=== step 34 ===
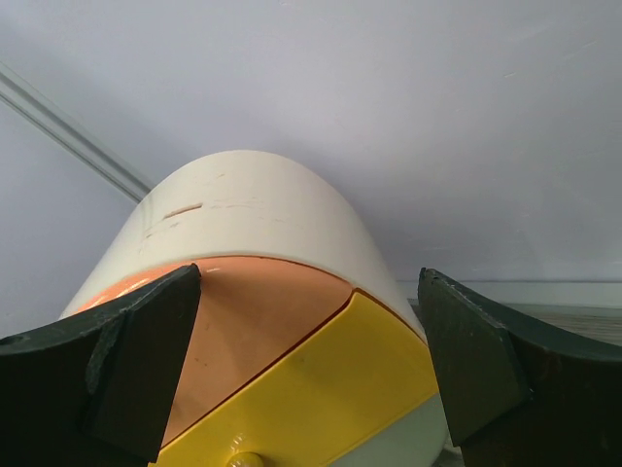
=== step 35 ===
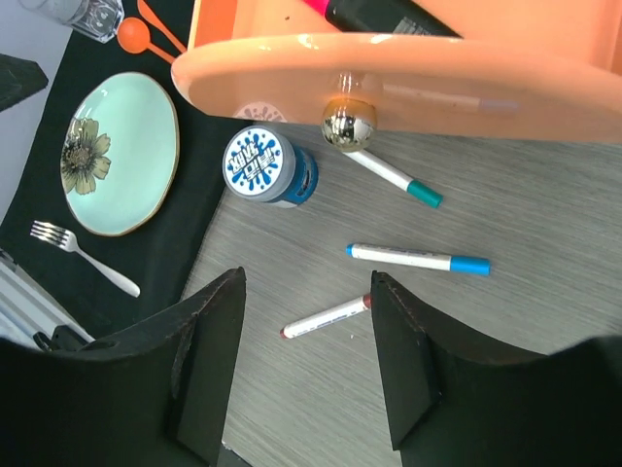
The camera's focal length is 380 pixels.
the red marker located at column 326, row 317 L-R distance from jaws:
right by 15 mm
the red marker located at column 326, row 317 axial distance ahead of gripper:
86 mm
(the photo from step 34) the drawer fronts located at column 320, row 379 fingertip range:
55 mm
